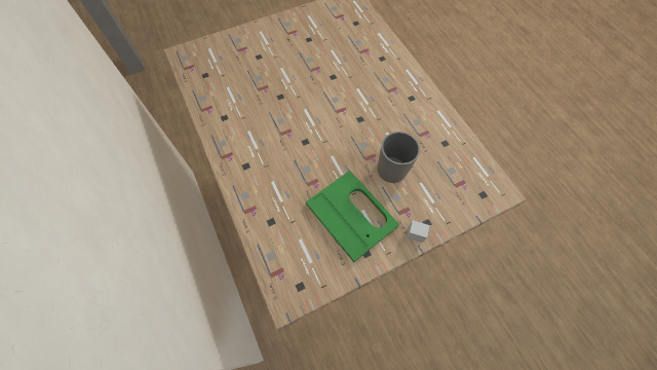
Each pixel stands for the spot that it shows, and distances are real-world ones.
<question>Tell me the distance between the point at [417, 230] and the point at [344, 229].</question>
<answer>6 inches</answer>
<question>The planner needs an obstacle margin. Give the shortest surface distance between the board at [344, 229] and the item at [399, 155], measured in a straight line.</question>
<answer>2 inches</answer>
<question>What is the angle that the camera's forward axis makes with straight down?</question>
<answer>25 degrees</answer>
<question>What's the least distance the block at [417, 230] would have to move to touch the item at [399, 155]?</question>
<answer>4 inches</answer>
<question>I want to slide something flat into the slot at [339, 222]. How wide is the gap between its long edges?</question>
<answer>1 inch</answer>
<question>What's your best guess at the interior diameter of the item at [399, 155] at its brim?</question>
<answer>3 inches</answer>
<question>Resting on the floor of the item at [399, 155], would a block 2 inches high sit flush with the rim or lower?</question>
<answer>Yep</answer>
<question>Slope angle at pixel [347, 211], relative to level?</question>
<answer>1 degree</answer>
